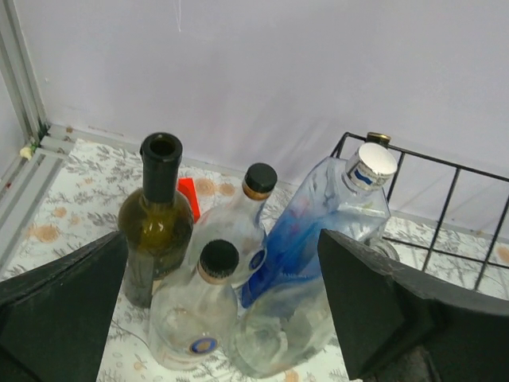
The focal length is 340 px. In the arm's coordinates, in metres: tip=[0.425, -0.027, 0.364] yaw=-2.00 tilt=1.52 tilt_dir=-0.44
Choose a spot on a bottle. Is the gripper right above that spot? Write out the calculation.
Bottle: at (194, 305)
Where the gripper would land: (159, 376)
Offset right in the picture ~ 0.013 m
Offset up in the picture ~ 0.029 m
Picture right, in the arm's axes = (cos(yaw), sin(yaw)) = (cos(-2.00), sin(-2.00)) = (-0.416, -0.909)
Picture up, in the arm's axes = (-sin(yaw), cos(yaw)) = (0.909, -0.416)
Move = offset right * picture right + offset up * picture up = 0.013 * (-0.416, -0.909) + 0.029 * (0.909, -0.416) = (0.021, -0.024) m
New position = tip + move = (0.425, -0.027) + (0.021, -0.024) = (0.446, -0.051) m
Distance to move = sqrt(0.021**2 + (-0.024)**2) = 0.032 m
Lined up (within 0.02 m)? 0.032 >= 0.02, so no
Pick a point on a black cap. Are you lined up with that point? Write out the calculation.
Black cap: at (262, 175)
Where the gripper would land: (159, 376)
Offset right in the picture ~ 0.056 m
Offset up in the picture ~ 0.123 m
Picture right, in the arm's axes = (cos(yaw), sin(yaw)) = (cos(-2.00), sin(-2.00)) = (-0.416, -0.909)
Picture up, in the arm's axes = (-sin(yaw), cos(yaw)) = (0.909, -0.416)
Move = offset right * picture right + offset up * picture up = 0.056 * (-0.416, -0.909) + 0.123 * (0.909, -0.416) = (0.089, -0.102) m
New position = tip + move = (0.425, -0.027) + (0.089, -0.102) = (0.514, -0.129) m
Distance to move = sqrt(0.089**2 + (-0.102)**2) = 0.135 m
Lined up (within 0.02 m)? 0.135 >= 0.02, so no
